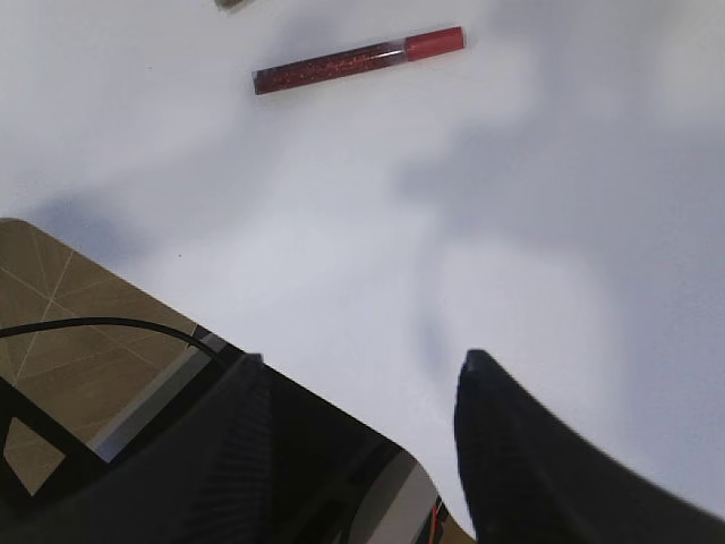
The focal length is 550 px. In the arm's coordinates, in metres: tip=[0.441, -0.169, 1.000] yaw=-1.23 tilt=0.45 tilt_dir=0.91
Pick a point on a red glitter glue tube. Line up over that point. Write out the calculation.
Red glitter glue tube: at (414, 48)
Where the gripper would land: (442, 274)
Error right in the image ≈ -0.017 m
Error up in the image ≈ 0.132 m
Image right, in the arm's axes = (cos(yaw), sin(yaw)) = (cos(-1.23), sin(-1.23)) = (0.334, -0.942)
Image up, in the arm's axes = (-sin(yaw), cos(yaw)) = (0.942, 0.334)
Move = error right × image right + error up × image up = -0.017 × (0.334, -0.942) + 0.132 × (0.942, 0.334) = (0.119, 0.060) m
Target = tip + move = (0.441, -0.169) + (0.119, 0.060) = (0.560, -0.109) m
Distance to move = √(0.119² + 0.060²) = 0.133 m
Lined up to begin with (within 0.02 m)? 0.133 ≥ 0.02, so no
